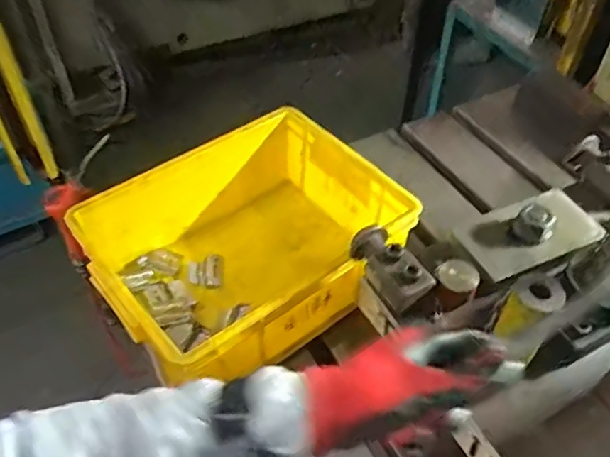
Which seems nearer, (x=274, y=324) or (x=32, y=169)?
(x=274, y=324)

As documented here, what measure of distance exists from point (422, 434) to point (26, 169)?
68.4 cm

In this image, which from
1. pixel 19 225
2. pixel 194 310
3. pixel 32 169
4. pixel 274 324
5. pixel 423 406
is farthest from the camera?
pixel 19 225

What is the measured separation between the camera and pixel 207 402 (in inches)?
14.43

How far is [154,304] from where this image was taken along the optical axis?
27.88 inches

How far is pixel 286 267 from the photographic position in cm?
77.2

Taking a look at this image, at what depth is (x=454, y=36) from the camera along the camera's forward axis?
5.162ft

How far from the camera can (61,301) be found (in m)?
1.956

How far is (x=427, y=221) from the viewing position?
0.887 metres

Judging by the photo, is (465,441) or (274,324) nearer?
(465,441)

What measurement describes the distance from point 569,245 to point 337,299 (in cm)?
26.0

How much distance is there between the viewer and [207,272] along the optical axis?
74.1cm

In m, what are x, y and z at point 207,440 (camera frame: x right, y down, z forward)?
(-0.060, 0.130, 0.349)

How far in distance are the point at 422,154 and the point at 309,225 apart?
262mm

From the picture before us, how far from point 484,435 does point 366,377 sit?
0.584 feet

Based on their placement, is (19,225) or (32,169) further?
(19,225)

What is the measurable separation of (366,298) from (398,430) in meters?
0.248

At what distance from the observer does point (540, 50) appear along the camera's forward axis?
142.7cm

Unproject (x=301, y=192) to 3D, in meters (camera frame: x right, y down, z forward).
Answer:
(-0.005, -0.053, 0.841)

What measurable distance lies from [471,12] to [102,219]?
1.243 metres

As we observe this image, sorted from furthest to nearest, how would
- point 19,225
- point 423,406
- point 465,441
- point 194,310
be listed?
point 19,225 > point 194,310 > point 465,441 > point 423,406

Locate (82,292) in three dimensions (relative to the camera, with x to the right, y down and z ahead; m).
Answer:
(-0.755, 0.218, 1.935)

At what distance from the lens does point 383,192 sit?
2.342 ft
